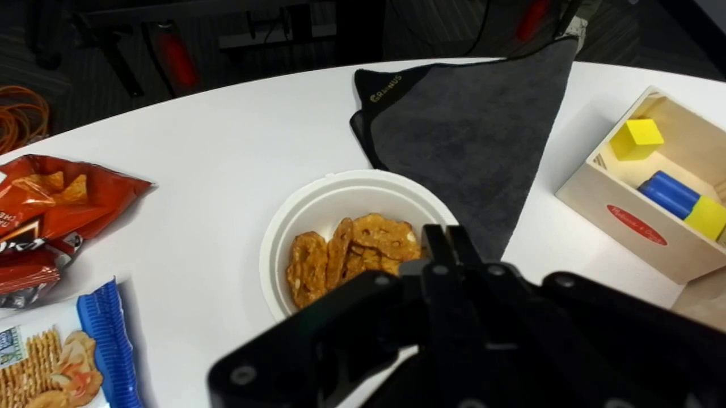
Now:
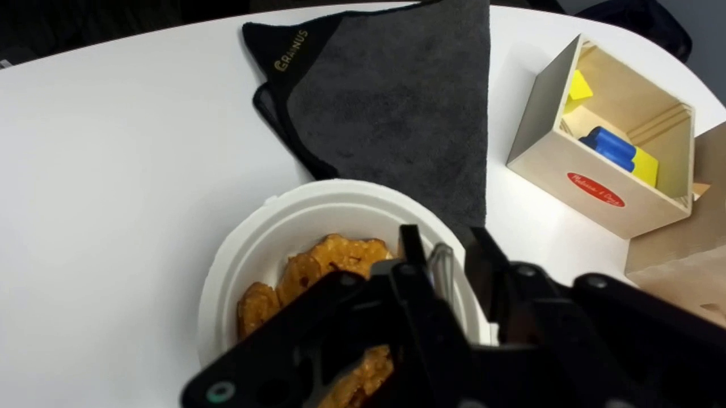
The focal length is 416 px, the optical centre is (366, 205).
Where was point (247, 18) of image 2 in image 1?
[363, 66]
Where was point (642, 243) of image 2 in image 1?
[694, 287]
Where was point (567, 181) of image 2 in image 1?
[608, 213]
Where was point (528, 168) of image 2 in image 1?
[572, 198]
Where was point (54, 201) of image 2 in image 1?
[217, 166]
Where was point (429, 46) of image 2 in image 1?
[502, 92]
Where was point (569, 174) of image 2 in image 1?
[609, 206]
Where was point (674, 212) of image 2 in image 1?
[719, 256]
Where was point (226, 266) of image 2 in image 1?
[289, 207]
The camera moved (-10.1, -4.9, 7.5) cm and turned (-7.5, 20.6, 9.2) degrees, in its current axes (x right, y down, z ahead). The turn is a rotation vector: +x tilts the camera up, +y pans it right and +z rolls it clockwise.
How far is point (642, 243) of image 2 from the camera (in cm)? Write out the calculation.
Same point in image 1: (694, 287)
Lens distortion: small
Without the rotation = (694, 287) rotated by (7.5, -20.6, -9.2) degrees = (500, 189)
Shift in x = 500 - 642 = -142 px
Pixels from centre = 500 - 366 = 134 px
Depth = (focal length × move right - pixels from centre × move ahead) / shift = (416 × (-10.1) - 134 × 7.5) / (-142) = (-4201.6 - 1005) / (-142) = -5206.6 / (-142) = 36.7 cm
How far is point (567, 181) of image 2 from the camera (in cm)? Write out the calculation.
Same point in image 1: (608, 213)
Lens distortion: small
Without the rotation = (608, 213) rotated by (7.5, -20.6, -9.2) degrees = (432, 137)
Shift in x = 432 - 567 = -135 px
Pixels from centre = 432 - 366 = 66 px
Depth = (focal length × move right - pixels from centre × move ahead) / shift = (416 × (-10.1) - 66 × 7.5) / (-135) = (-4201.6 - 495) / (-135) = -4696.6 / (-135) = 34.8 cm
